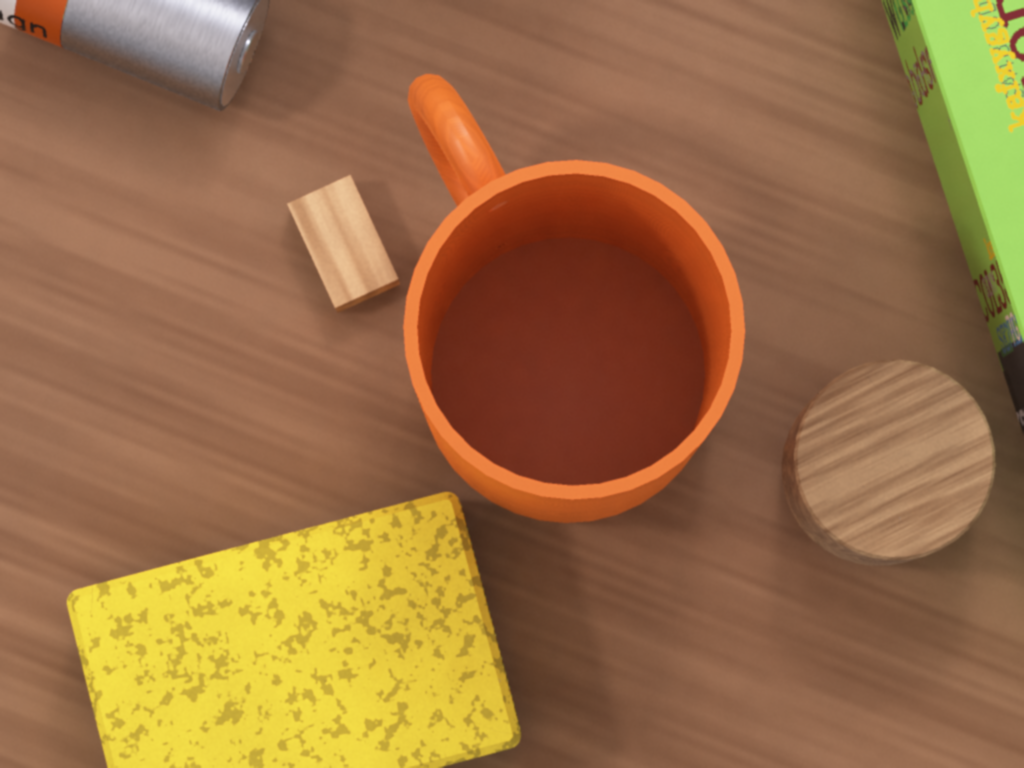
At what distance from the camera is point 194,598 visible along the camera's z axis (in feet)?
2.439

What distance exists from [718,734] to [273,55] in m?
0.208

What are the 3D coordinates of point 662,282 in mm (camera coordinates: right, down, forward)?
(38, -26, 780)

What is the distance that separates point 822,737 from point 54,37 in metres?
0.261

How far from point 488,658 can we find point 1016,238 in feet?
0.537

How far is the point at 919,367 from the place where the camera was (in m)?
0.743

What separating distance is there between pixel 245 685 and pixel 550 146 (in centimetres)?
16.0

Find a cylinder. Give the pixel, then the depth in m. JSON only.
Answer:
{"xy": [888, 463], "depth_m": 0.741}

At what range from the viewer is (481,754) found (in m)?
0.741

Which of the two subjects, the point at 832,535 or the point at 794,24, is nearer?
the point at 832,535

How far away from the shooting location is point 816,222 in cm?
78.5

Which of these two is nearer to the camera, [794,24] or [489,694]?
[489,694]

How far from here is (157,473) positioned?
78.0 cm

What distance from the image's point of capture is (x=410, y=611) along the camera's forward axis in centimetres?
74.3

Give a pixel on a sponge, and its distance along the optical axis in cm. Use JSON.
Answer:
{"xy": [303, 651], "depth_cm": 74.2}

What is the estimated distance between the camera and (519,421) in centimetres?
77.6

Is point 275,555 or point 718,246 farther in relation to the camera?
point 275,555

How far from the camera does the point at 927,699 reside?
77.3cm

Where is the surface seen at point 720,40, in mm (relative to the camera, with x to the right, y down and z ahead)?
(54, -89, 790)
